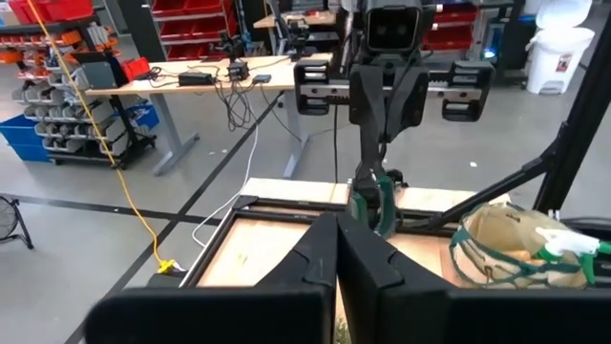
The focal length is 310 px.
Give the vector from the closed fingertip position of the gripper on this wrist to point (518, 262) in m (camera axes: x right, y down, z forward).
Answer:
(0.335, 0.124, 0.391)

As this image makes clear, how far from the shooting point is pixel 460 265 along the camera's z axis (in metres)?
0.61

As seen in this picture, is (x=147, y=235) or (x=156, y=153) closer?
(x=147, y=235)

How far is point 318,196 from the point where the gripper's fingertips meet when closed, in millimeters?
796

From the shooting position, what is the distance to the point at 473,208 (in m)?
0.67

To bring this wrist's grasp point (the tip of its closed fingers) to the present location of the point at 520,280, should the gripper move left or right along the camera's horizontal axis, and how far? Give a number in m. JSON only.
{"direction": "right", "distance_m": 0.343}

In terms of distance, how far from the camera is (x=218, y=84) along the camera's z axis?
214.3 centimetres

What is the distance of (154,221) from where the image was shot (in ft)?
7.31

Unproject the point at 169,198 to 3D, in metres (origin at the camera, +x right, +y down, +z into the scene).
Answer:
(-1.103, 0.187, 2.451)

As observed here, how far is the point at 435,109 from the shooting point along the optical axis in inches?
131.40

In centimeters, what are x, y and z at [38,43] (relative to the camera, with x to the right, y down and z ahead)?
(-206.0, -100.3, 233.9)

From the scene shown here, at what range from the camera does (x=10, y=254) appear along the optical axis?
206.6cm

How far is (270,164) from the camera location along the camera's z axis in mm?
2672

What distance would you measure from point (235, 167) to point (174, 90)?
82.5 centimetres

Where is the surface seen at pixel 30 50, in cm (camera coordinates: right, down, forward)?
(-221.5, -99.2, 243.9)

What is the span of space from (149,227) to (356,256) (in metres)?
2.41

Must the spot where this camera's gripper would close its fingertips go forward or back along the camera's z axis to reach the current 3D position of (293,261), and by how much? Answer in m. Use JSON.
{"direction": "back", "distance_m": 0.039}

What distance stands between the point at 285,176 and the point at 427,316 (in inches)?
95.38

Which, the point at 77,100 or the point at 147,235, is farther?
the point at 77,100

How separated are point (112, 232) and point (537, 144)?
11.161 ft

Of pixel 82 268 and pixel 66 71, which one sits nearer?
pixel 82 268

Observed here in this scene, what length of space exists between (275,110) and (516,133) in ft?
7.94

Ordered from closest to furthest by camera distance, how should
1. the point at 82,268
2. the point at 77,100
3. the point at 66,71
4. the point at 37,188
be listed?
the point at 82,268
the point at 66,71
the point at 77,100
the point at 37,188

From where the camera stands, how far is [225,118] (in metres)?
3.65

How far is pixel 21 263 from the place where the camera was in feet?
6.54

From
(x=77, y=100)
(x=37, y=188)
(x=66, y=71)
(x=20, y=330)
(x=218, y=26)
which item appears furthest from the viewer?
(x=218, y=26)

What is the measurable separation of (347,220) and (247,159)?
9.182 ft
